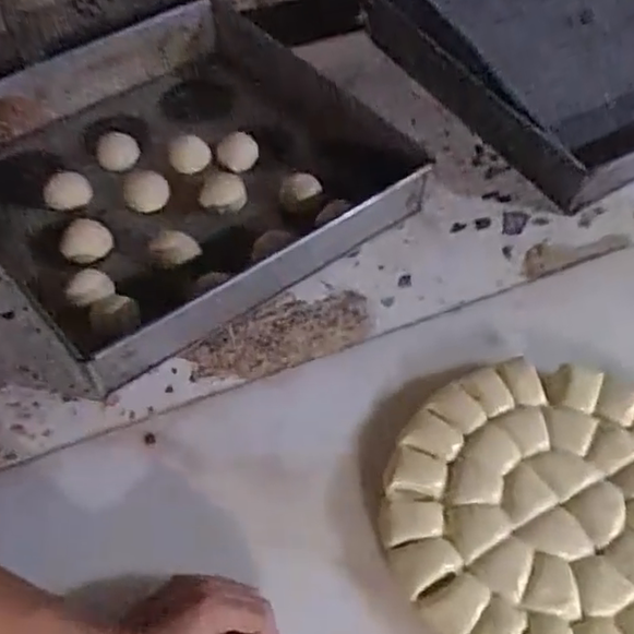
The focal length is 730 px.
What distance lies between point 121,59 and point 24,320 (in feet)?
1.174

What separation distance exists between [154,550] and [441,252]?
416 mm

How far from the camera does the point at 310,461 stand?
621 mm

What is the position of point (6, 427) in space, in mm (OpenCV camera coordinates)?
(-276, 98, 632)

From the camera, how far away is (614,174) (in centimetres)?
81.0

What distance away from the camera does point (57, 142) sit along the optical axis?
855 mm

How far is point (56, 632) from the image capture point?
45.6 centimetres

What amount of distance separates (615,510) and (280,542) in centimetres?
26.5

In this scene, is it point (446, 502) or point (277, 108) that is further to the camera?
point (277, 108)

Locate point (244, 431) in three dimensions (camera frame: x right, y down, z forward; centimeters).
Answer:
(-6.4, 10.2, 64.1)

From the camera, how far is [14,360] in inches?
26.49

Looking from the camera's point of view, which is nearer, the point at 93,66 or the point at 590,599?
the point at 590,599

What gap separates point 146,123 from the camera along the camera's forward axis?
0.902 m

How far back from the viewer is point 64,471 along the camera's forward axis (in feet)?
1.972

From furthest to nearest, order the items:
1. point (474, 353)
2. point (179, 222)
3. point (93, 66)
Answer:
point (93, 66), point (179, 222), point (474, 353)

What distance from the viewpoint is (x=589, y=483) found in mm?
584

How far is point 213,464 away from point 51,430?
5.82 inches

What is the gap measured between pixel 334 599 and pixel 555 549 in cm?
17.3

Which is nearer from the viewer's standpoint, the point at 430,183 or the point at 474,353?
the point at 474,353

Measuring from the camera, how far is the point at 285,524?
1.918 ft

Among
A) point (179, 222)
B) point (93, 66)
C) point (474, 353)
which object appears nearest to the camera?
point (474, 353)

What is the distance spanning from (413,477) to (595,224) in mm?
383

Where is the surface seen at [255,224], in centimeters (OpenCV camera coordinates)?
(-6.6, -9.8, 78.0)
